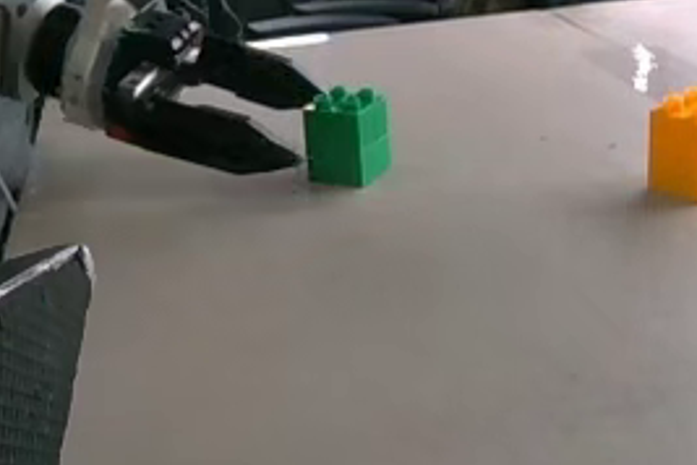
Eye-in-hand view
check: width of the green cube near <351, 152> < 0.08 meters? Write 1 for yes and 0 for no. 1
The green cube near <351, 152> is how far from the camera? 478 millimeters from the camera.
